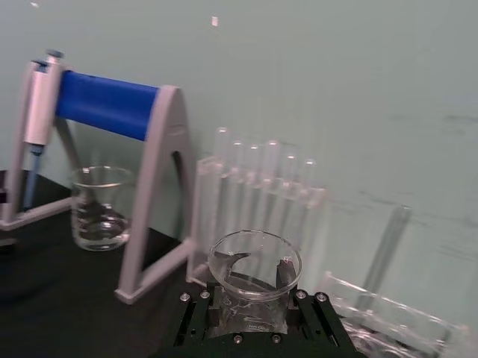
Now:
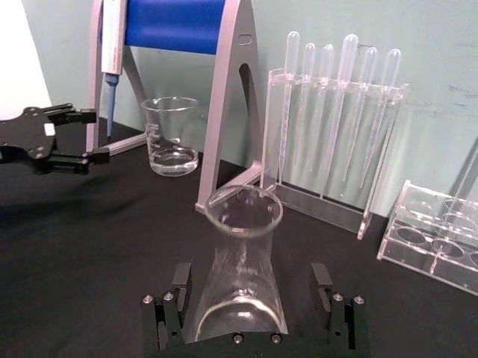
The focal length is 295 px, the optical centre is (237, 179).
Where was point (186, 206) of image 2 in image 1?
[108, 292]
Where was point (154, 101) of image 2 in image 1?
[86, 170]
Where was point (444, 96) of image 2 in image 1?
[355, 197]
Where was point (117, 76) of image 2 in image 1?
[42, 146]
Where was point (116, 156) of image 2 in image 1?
[38, 223]
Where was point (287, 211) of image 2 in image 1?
hidden
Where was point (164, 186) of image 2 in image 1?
[86, 265]
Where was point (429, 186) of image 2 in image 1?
[347, 275]
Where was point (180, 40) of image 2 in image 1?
[112, 122]
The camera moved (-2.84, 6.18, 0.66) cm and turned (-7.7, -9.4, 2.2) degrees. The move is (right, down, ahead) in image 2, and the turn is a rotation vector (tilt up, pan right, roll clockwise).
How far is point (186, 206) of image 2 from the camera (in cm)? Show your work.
Match in image 1: (108, 292)
Lens distortion: small
Corrected for the turn = (108, 292) rotated by (7.7, 9.4, -2.2) degrees = (169, 247)
Disparity in y = 247 − 206 = 41 px
Pixels from centre = 247 − 179 = 68 px
Depth = (focal length × move down − pixels from centre × move ahead) / disparity = (295 × 6.18 − 68 × 0.66) / 41 = (1823.1 − 44.88) / 41 = 1778.22 / 41 = 43.4 cm
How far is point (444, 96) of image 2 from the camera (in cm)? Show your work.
Match in image 1: (355, 197)
Lens distortion: small
Corrected for the turn = (355, 197) rotated by (7.7, 9.4, -2.2) degrees = (416, 151)
Disparity in y = 151 − 96 = 55 px
Pixels from centre = 151 − 179 = -28 px
Depth = (focal length × move down − pixels from centre × move ahead) / disparity = (295 × 6.18 − (-28) × 0.66) / 55 = (1823.1 − (-18.48)) / 55 = 1841.58 / 55 = 33.5 cm
